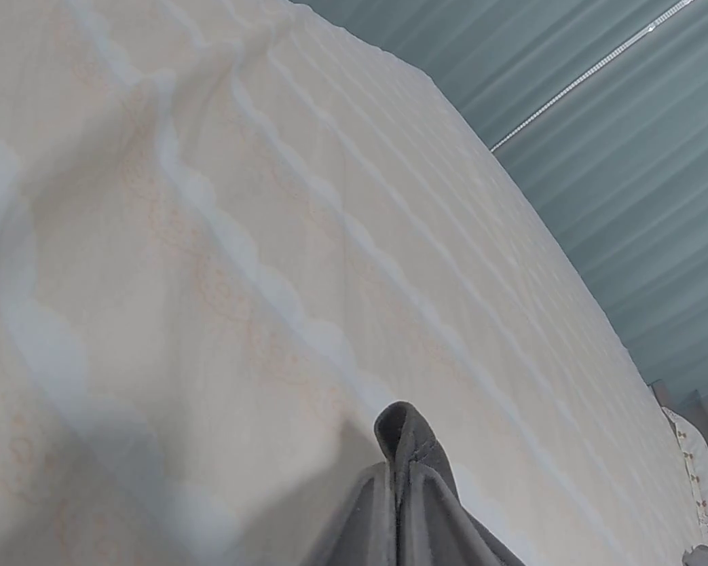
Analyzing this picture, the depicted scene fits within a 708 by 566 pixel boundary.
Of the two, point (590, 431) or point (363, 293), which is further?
point (590, 431)

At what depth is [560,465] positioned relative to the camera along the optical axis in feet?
0.697

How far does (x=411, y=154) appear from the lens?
36.3 centimetres

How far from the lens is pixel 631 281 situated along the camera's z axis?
3.627ft

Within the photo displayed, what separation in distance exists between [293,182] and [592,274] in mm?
1350

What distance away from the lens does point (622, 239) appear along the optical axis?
1068 millimetres

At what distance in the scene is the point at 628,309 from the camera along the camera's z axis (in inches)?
45.22

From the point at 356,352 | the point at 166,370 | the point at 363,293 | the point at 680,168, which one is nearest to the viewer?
the point at 166,370

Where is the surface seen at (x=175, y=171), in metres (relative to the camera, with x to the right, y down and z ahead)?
(-0.073, -0.045, 0.134)

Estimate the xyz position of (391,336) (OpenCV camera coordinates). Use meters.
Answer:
(0.018, 0.026, 0.169)

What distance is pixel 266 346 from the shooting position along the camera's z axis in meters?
0.121

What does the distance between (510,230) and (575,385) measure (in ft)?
0.850

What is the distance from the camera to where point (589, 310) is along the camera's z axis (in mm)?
722

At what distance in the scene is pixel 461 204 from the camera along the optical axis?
385mm

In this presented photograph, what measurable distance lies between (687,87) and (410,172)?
4.184ft

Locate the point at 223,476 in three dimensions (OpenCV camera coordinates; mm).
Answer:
(-37, 52, 87)

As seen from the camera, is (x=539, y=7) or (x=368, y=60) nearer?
(x=368, y=60)

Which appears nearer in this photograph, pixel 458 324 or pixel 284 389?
pixel 284 389

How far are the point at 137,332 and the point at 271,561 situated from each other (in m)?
0.074

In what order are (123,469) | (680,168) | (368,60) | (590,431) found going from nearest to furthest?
(123,469)
(590,431)
(368,60)
(680,168)

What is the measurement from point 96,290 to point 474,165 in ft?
2.039

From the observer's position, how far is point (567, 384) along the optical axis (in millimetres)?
317

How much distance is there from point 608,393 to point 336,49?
0.634 meters
